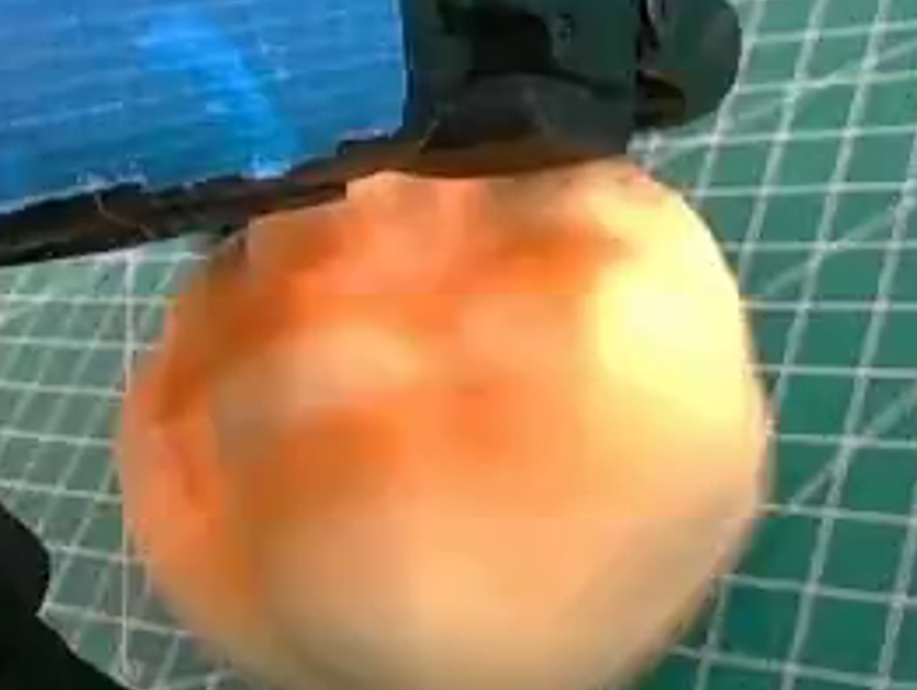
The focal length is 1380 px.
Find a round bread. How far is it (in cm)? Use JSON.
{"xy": [449, 457], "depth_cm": 13.5}
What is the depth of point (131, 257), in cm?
25.1
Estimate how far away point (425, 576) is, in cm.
13.6
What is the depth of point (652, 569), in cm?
14.0
